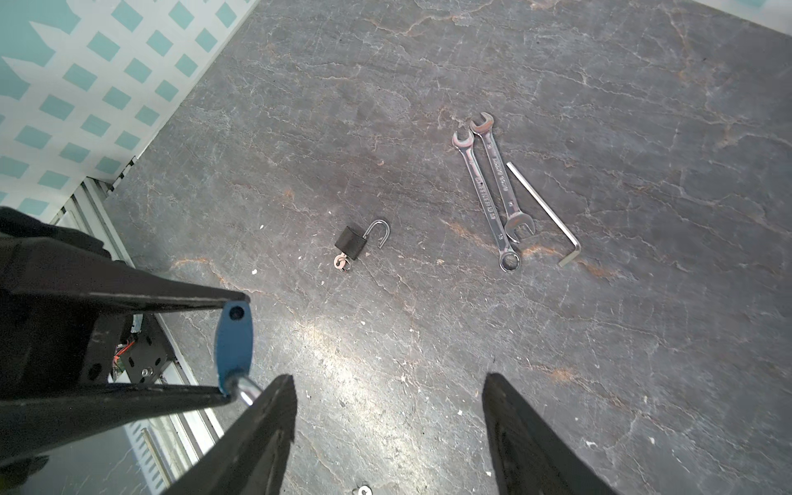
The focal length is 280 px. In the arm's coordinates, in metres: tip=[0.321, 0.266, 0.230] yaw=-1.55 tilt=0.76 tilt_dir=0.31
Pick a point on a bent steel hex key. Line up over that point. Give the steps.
Bent steel hex key: pixel (546, 208)
Spot straight below the gripper: (440, 339)
Offset right in the picture ≈ 0.118 m
Offset up in the picture ≈ 0.126 m
Picture right, in the arm's axes = (cos(yaw), sin(yaw)) = (cos(-1.55), sin(-1.55)) = (0.021, -1.000)
Picture up, in the arm's axes = (-sin(yaw), cos(yaw)) = (1.000, 0.021)
Move = offset right × picture right + offset up × picture up = 0.118 × (0.021, -1.000) + 0.126 × (1.000, 0.021) = (0.128, -0.115) m
Goal = tip + move = (0.321, 0.266) + (0.128, -0.115) = (0.449, 0.151) m
Distance to move = √(0.128² + (-0.115)²) = 0.172 m
Lined up before moving (within 0.02 m)? 0.172 ≥ 0.02, so no
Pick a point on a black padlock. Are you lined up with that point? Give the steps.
Black padlock: pixel (351, 243)
Spot straight below the gripper: (440, 339)
Offset right in the picture ≈ -0.102 m
Offset up in the picture ≈ 0.103 m
Picture right, in the arm's axes = (cos(yaw), sin(yaw)) = (cos(-1.55), sin(-1.55)) = (0.021, -1.000)
Picture up, in the arm's axes = (-sin(yaw), cos(yaw)) = (1.000, 0.021)
Move = offset right × picture right + offset up × picture up = -0.102 × (0.021, -1.000) + 0.103 × (1.000, 0.021) = (0.101, 0.104) m
Goal = tip + move = (0.321, 0.266) + (0.101, 0.104) = (0.422, 0.370) m
Distance to move = √(0.101² + 0.104²) = 0.145 m
Lined up (within 0.02 m)? 0.145 ≥ 0.02, so no
